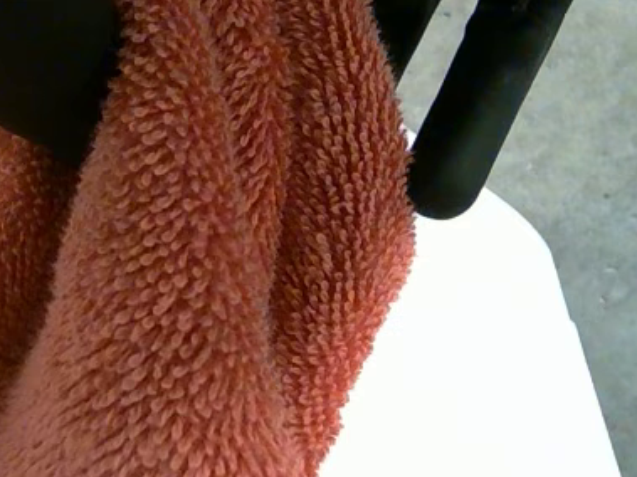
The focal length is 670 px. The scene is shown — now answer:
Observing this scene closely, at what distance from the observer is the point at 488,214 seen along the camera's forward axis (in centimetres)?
63.4

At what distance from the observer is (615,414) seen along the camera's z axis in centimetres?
80.9

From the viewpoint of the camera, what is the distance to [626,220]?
701 mm

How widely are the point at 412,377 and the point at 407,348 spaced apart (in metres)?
0.020

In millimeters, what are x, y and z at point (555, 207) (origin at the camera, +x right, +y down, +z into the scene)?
(239, -33, 706)

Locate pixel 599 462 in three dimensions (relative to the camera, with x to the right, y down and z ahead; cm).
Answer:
(15.8, 12.7, 40.6)

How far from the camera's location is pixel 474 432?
0.349m

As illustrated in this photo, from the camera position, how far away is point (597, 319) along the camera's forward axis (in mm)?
757

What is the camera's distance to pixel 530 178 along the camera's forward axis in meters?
0.697

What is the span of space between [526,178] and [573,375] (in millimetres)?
275

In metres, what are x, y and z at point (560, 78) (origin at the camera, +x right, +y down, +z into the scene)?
(0.227, -0.152, 0.647)

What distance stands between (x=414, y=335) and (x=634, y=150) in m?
0.405

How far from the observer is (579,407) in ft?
1.454

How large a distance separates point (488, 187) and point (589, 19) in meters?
0.184

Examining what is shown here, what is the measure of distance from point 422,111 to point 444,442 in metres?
0.425

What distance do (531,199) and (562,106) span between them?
9.9 cm

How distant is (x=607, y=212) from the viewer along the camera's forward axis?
2.297 ft

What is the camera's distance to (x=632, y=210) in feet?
2.281
